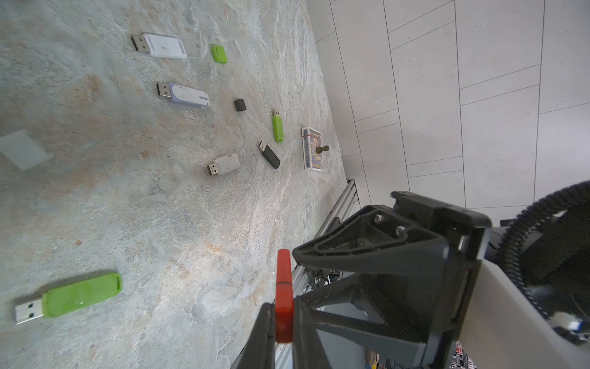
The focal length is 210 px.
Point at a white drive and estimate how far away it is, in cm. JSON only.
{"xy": [164, 48], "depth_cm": 21.6}
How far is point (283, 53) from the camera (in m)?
0.416
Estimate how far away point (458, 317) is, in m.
0.123
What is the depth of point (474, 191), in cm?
57.6
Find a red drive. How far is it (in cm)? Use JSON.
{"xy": [284, 303], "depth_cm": 8.1}
